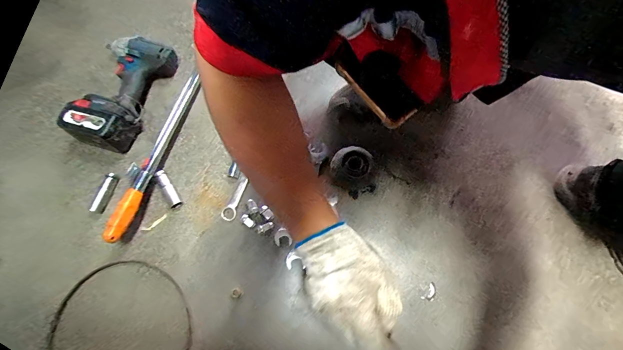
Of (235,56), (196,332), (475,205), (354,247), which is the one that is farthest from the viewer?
(475,205)

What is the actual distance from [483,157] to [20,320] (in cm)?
89.7

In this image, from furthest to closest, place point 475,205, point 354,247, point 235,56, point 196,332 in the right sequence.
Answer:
point 475,205
point 196,332
point 354,247
point 235,56

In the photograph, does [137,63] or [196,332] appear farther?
[137,63]

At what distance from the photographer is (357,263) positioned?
0.33 metres

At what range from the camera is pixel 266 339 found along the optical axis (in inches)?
22.07

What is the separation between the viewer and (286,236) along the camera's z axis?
1.990 ft

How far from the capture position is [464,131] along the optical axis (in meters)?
0.68

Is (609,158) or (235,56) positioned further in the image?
(609,158)

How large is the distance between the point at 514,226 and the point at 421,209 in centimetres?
17.7

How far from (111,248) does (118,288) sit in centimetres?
7.2

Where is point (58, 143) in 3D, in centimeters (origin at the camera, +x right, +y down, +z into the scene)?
(-49.6, -6.2, 64.0)

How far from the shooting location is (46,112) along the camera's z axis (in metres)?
0.67

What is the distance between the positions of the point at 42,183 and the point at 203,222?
0.31m

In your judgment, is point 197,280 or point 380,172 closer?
point 197,280

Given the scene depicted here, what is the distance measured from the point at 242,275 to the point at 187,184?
0.21 metres

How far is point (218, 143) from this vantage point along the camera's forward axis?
649mm

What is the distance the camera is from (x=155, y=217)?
622 mm

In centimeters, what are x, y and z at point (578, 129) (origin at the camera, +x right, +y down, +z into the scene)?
(55.2, -9.4, 67.3)

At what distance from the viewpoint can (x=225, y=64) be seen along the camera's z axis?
300mm

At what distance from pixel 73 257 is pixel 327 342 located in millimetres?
484

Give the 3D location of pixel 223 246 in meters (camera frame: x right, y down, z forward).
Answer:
(-0.162, 0.132, 0.601)

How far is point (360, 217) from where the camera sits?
0.62 meters
